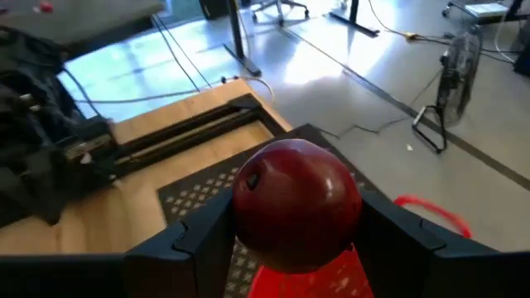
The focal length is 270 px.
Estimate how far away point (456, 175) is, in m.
1.502
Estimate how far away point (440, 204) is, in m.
1.389
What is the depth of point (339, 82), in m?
2.265
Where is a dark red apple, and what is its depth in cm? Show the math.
Pixel: (296, 203)
Opposite edges: (249, 159), (341, 252)
Apparent span = √((341 - 249)² + (252 - 159)²) = 131 px
True span ≈ 4.4 cm
Distance = focal length × true span / apparent span = 270 × 4.4 / 131 = 9.1 cm
